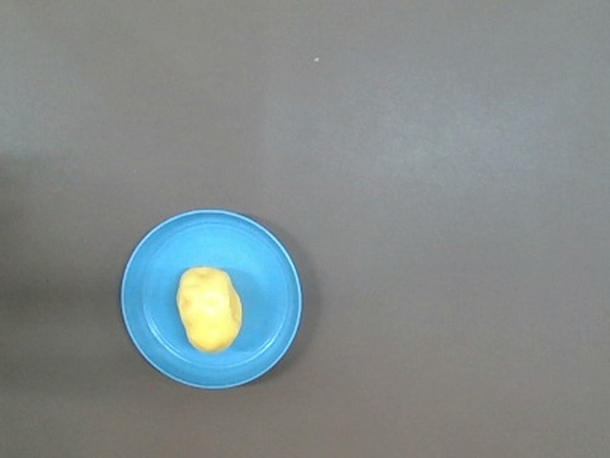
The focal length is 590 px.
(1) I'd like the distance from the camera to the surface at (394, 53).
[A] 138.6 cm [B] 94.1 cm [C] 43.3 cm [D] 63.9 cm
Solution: D
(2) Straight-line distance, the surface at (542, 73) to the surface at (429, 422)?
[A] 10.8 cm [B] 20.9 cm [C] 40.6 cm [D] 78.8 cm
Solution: C
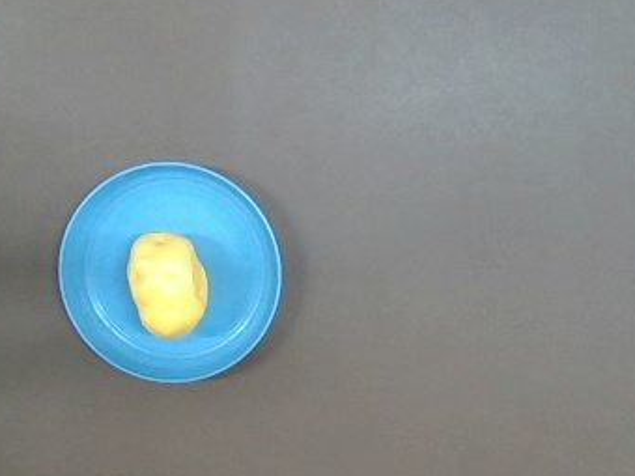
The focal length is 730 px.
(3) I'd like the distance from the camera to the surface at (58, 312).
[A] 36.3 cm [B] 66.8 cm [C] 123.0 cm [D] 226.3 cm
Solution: B
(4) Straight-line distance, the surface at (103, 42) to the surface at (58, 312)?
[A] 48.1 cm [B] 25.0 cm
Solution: B
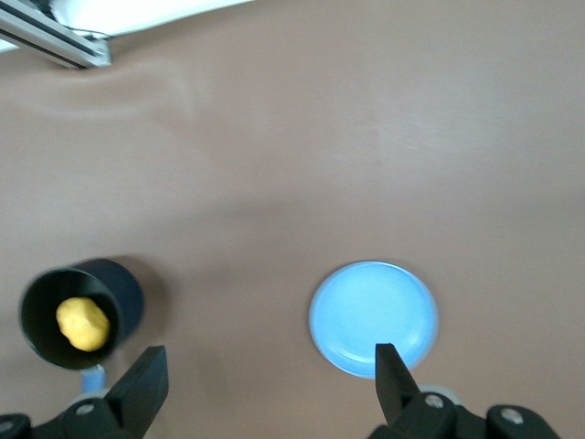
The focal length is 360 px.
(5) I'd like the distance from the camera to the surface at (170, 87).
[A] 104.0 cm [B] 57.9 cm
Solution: B
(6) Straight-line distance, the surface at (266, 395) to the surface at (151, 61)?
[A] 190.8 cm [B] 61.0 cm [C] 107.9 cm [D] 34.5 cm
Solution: B
